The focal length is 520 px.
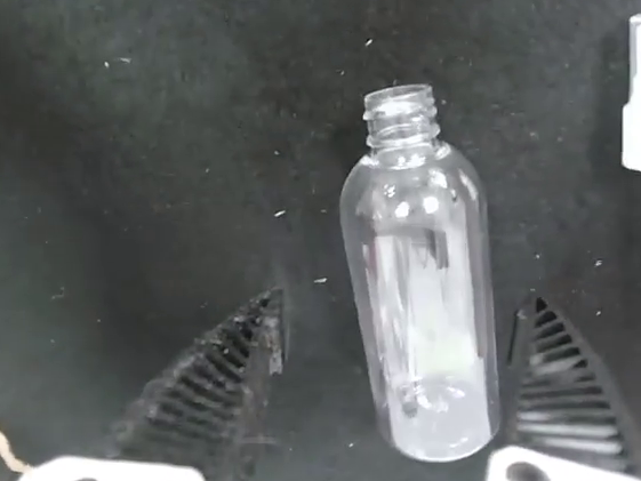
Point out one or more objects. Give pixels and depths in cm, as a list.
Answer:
- open-necked bottle (421, 301): 14.5 cm

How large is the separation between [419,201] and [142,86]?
0.089 m

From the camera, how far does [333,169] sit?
0.544 ft

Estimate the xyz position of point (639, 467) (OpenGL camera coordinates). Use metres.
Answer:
(0.050, -0.036, -0.081)

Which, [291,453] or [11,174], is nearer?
[11,174]

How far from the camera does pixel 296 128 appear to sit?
16.1cm

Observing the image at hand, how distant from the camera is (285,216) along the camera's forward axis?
172 millimetres

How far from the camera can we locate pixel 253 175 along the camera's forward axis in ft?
0.546

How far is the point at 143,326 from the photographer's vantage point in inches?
7.42

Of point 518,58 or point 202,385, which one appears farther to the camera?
point 518,58

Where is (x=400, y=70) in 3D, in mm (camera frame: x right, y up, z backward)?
(24, 51, -154)

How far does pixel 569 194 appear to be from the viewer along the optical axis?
0.169 metres

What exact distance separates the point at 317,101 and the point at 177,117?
43mm

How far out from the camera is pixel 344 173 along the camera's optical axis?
16.6 cm

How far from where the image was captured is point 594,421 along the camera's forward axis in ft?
0.289

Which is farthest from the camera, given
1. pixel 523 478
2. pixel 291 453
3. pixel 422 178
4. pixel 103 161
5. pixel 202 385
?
pixel 291 453

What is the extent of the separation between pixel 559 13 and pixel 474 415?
0.399 feet

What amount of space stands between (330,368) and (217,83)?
0.358ft
